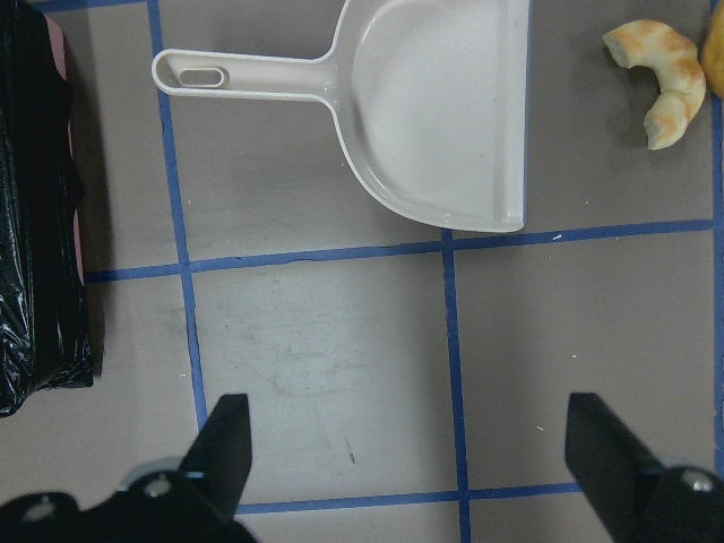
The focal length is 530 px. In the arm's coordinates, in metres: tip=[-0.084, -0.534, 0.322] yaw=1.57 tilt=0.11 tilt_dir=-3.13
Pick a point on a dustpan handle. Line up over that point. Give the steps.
Dustpan handle: at (182, 72)
Going straight down, the gripper lands at: (392, 278)
Offset right in the image ≈ -0.150 m
Offset up in the image ≈ 0.160 m
Image right, in the arm's axes = (cos(yaw), sin(yaw)) = (cos(1.57), sin(1.57)) = (0.001, 1.000)
Image up, in the arm's axes = (-sin(yaw), cos(yaw)) = (-1.000, 0.001)
Move = offset right · image right + offset up · image up = -0.150 · (0.001, 1.000) + 0.160 · (-1.000, 0.001) = (-0.160, -0.150) m
New position = tip + move = (-0.084, -0.534) + (-0.160, -0.150) = (-0.244, -0.684) m
Distance to move = √((-0.160)² + (-0.150)²) = 0.219 m
Lined up before moving (within 0.02 m)? 0.219 ≥ 0.02, so no
